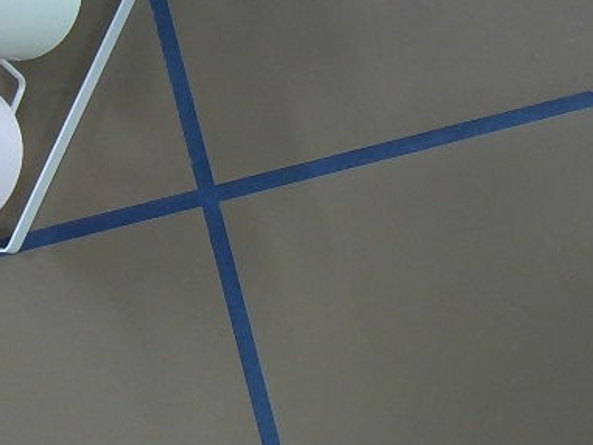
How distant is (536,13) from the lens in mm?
421

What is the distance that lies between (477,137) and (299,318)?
0.15 m

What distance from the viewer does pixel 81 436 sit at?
1.335 feet

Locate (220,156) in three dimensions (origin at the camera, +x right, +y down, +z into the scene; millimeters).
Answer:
(-43, -38, 419)

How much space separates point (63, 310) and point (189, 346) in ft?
0.24

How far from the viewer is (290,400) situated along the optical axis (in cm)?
40.6

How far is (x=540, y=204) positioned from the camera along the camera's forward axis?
16.20 inches

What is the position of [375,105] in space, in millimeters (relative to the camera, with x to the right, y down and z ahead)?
(46, -68, 419)

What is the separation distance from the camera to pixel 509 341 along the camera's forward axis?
40.5 centimetres

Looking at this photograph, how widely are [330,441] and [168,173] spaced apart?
0.18 meters

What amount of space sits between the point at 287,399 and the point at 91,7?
0.25m

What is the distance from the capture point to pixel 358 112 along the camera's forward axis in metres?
0.42

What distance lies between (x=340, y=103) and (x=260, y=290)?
0.12 meters

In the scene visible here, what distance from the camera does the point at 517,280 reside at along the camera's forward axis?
0.41m

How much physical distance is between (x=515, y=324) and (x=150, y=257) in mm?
211

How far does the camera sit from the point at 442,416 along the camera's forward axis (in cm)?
40.3

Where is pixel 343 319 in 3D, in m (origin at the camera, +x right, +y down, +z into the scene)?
(0.027, 0.055, 0.409)

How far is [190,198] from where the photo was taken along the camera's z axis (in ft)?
1.37
